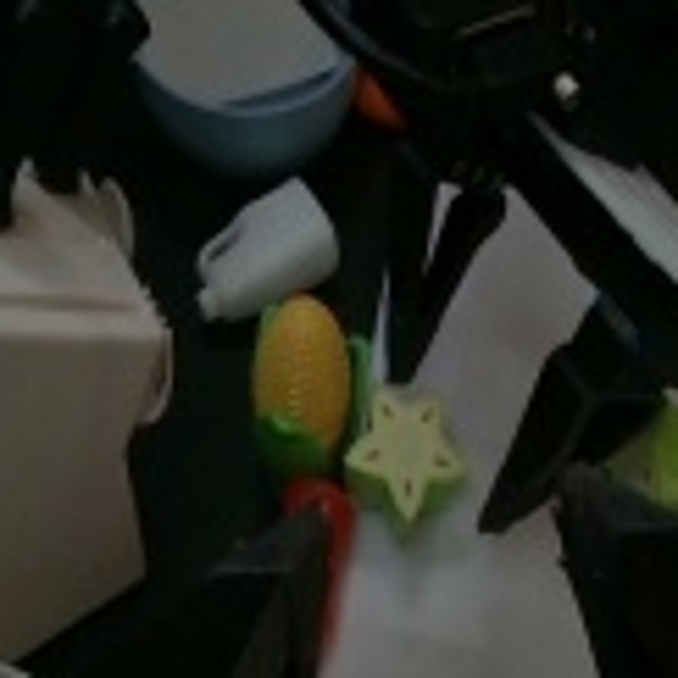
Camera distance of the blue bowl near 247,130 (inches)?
From the viewpoint of this photo, the blue bowl near 247,130 is 17.1 in away.
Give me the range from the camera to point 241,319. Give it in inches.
Seen from the camera, point 241,319 lies at a depth of 17.1 in.
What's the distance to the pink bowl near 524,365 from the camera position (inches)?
I can't spot any pink bowl.
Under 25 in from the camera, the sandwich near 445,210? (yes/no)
This photo doesn't show any sandwich.
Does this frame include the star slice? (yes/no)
yes
